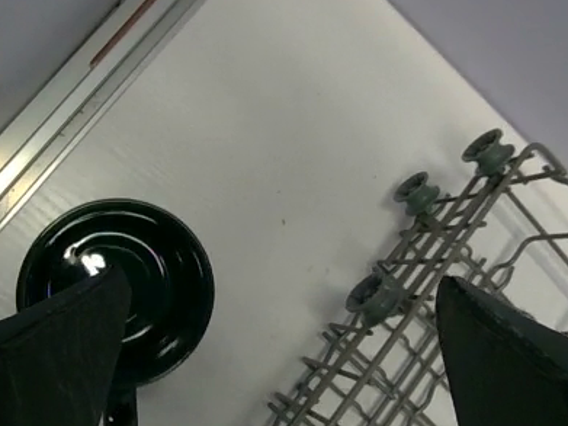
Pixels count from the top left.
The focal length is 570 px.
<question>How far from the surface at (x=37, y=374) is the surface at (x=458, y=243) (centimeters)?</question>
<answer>27.5 cm</answer>
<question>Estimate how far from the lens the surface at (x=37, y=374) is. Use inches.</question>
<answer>4.0 in</answer>
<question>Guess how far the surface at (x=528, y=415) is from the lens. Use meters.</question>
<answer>0.088 m</answer>
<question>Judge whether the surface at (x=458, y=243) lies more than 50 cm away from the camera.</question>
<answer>nope</answer>
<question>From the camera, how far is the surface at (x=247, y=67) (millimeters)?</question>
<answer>390 mm</answer>
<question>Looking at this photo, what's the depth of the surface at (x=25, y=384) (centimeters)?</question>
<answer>9.7 cm</answer>
